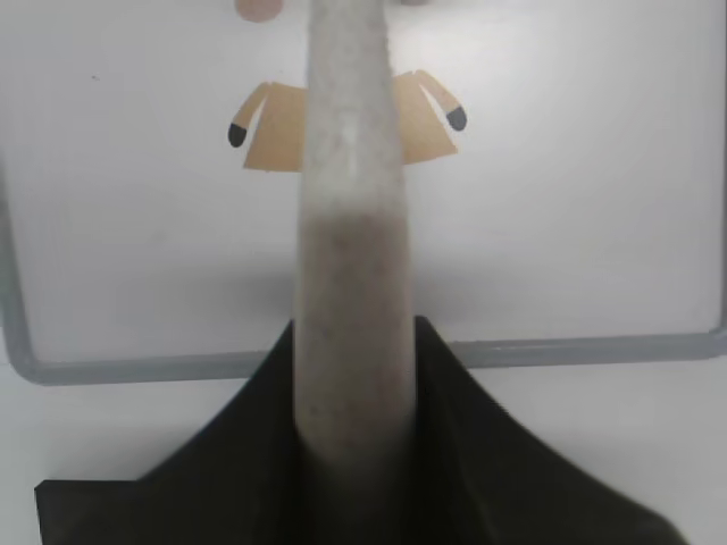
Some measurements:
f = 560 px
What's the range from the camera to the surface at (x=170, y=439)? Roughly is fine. approximately 18 centimeters
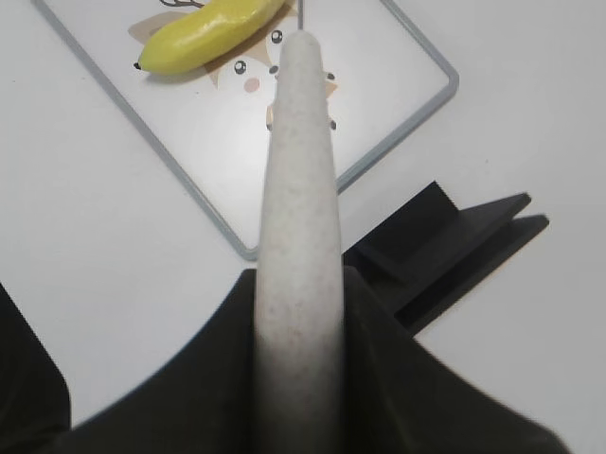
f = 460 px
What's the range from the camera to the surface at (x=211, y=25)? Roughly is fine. approximately 34 centimeters
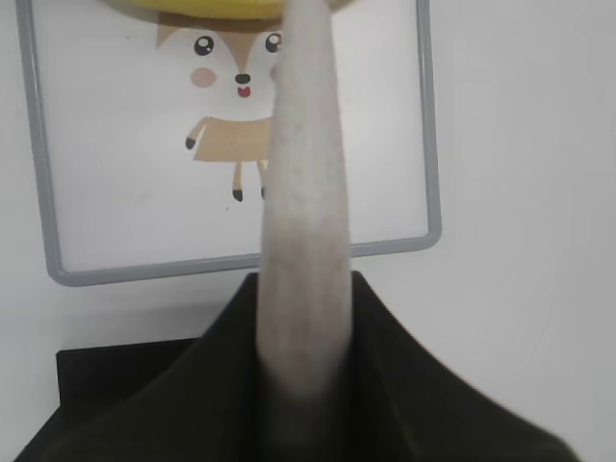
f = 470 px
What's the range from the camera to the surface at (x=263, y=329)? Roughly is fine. approximately 9 centimeters
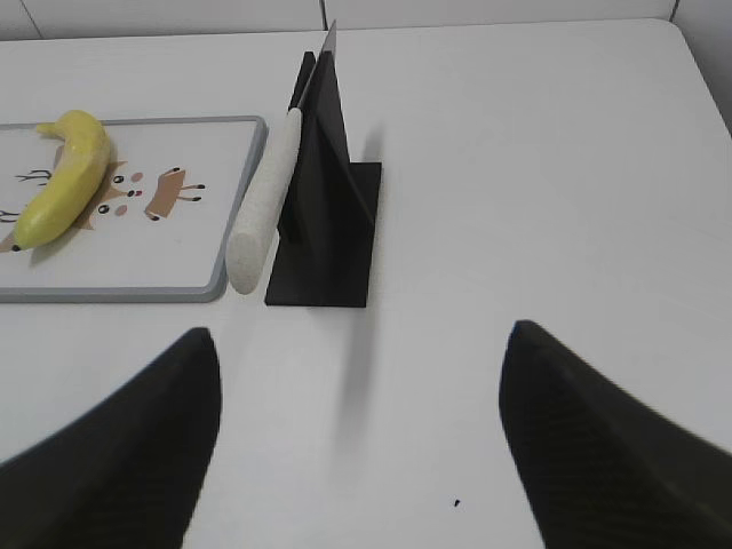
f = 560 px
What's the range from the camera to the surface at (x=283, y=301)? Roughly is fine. approximately 42 centimeters
